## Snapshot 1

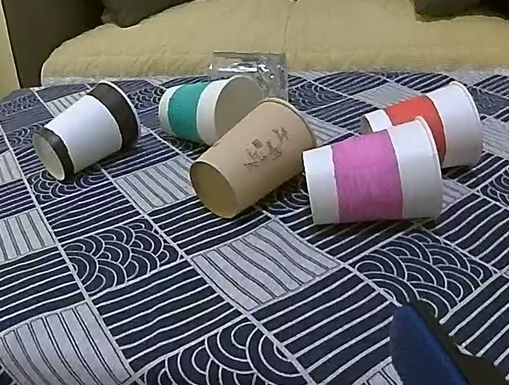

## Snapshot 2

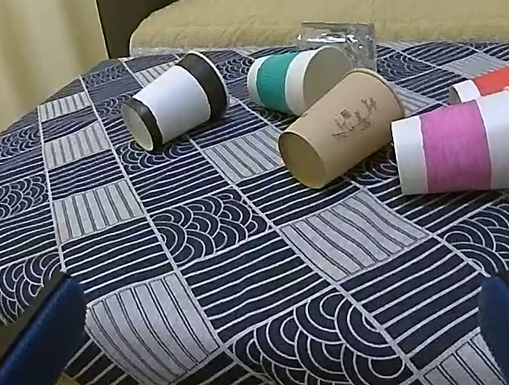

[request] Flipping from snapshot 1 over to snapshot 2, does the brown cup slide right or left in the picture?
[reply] Right.
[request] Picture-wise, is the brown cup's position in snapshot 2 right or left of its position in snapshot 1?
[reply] Right.
